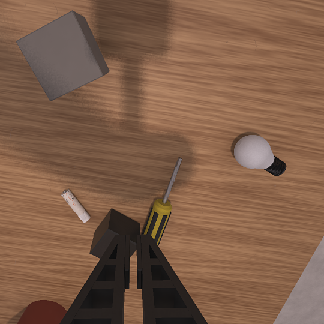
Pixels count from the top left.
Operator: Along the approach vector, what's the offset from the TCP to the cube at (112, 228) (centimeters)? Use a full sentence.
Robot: Along the gripper's pointing direction, the cube at (112, 228) lies ahead of the fingertips by 12.5 cm.
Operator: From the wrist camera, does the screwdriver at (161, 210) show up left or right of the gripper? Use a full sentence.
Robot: To line up with the screwdriver at (161, 210), the gripper must shift right.
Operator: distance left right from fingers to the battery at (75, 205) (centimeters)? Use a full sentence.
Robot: The lateral shift required before the jaws line up with the battery at (75, 205) is 6.5 cm left.
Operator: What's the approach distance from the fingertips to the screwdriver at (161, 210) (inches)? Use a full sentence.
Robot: The forward offset of the screwdriver at (161, 210) from the gripper's fingertips along the gripper's pointing direction is 5.4 in.
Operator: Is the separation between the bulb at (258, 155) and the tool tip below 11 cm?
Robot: No
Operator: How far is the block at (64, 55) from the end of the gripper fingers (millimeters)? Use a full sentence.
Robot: The Euclidean distance from the gripper fingertips to the block at (64, 55) is 148 mm.
